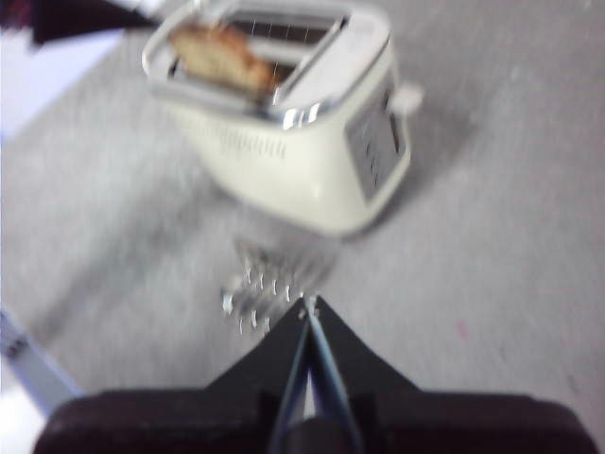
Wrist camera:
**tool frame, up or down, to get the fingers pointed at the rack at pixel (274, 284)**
down

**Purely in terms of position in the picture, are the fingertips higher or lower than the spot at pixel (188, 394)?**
higher

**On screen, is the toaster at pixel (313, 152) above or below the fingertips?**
above

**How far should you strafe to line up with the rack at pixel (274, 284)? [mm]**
left 40

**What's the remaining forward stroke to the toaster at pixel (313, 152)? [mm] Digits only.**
255

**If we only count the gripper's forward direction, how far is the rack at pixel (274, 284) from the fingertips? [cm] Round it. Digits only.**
31

